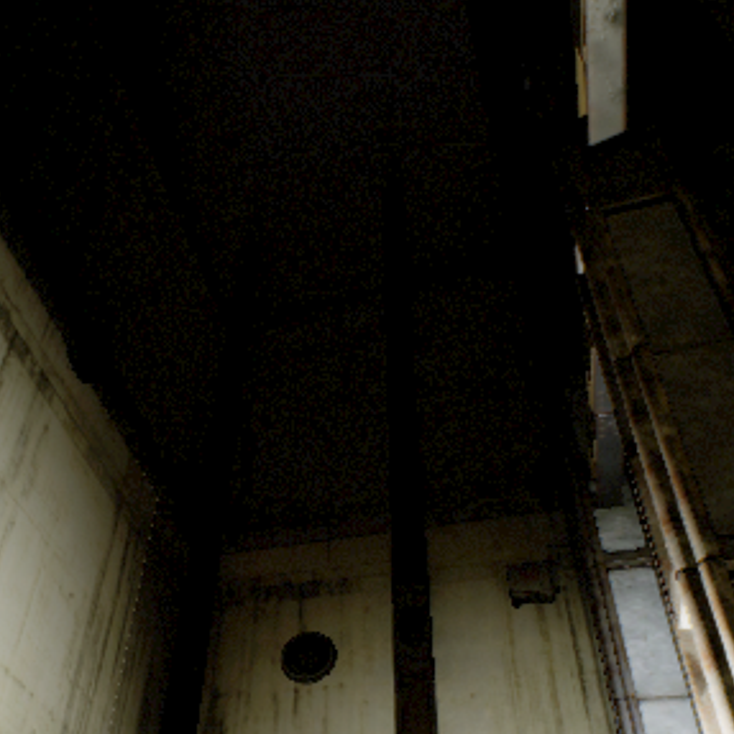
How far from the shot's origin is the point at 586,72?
649 centimetres

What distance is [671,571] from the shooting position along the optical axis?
4.42 metres

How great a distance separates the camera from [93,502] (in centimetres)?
1026

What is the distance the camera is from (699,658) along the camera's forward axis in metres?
4.03

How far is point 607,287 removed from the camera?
5.67m

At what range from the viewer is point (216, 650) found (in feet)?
38.9

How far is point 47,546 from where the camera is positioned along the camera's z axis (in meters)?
8.89

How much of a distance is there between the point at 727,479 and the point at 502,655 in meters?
7.43

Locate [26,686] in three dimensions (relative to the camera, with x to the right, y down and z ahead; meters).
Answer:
(-3.61, 3.41, 7.82)

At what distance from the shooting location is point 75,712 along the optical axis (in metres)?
8.64

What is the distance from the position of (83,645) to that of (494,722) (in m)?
5.31

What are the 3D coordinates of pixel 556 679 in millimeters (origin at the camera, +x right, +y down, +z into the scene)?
(2388, 4054, 10581)

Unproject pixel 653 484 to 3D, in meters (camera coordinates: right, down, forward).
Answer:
(1.38, 0.64, 4.40)

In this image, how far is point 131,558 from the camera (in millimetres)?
11027
